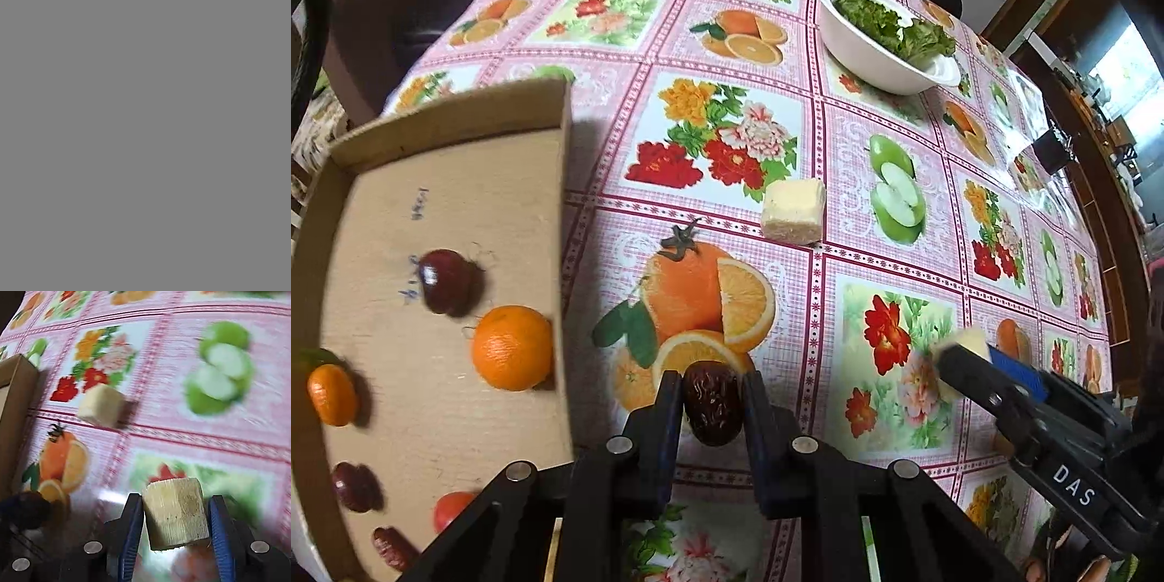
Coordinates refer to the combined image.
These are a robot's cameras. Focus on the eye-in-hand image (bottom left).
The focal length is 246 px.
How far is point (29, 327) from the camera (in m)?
0.31
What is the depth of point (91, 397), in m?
0.17
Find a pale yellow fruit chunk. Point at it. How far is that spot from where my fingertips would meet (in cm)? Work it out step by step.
Where the fingertips would meet: pixel (175, 505), depth ~ 12.9 cm
Pale yellow fruit chunk: pixel (175, 517), depth ~ 10.7 cm
Ahead = object depth - fingertip depth = 10.7 - 12.9 = -2.2 cm
Right of the fingertips ~ -0.1 cm
Down from the fingertips ~ 0.0 cm
Distance = sqrt(ahead**2 + right**2 + down**2) = sqrt((-2.2)**2 + (-0.1)**2 + 0.0**2) = 2.2 cm
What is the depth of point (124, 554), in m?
0.08
